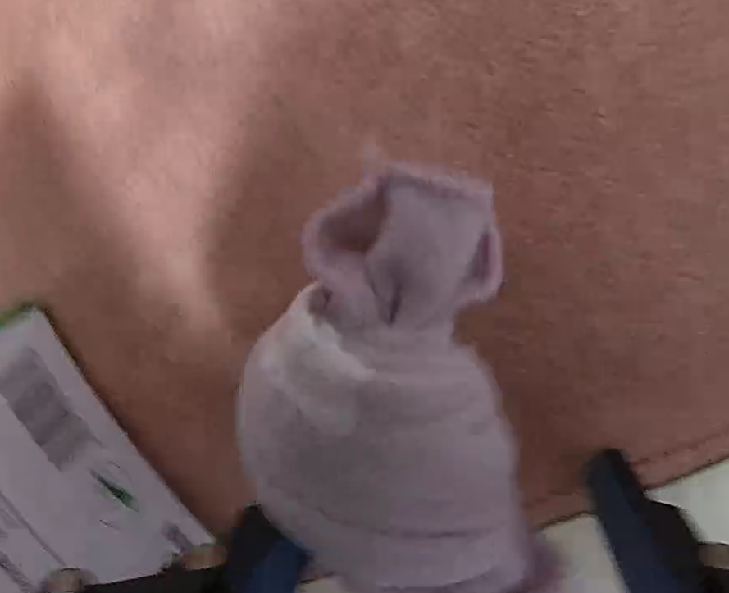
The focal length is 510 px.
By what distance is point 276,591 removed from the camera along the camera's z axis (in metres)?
0.09

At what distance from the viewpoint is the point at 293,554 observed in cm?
9.6

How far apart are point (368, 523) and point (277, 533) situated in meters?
0.02

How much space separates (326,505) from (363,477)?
10 millimetres

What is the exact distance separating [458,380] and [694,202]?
0.06 metres

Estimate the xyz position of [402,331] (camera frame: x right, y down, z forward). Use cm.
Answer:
(0.6, 0.6, 8.4)

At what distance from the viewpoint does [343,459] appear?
86 mm

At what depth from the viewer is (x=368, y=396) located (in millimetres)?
83

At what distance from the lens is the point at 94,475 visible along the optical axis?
138 mm

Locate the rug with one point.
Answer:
[538,10]

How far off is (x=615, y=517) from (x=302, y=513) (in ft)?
0.22

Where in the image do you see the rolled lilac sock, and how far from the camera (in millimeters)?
[385, 431], 83 millimeters

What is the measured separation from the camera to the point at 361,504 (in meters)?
0.09

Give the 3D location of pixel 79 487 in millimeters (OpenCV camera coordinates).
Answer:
(-93, 58, 133)

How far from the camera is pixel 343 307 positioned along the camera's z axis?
0.282 ft

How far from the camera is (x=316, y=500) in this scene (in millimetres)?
88
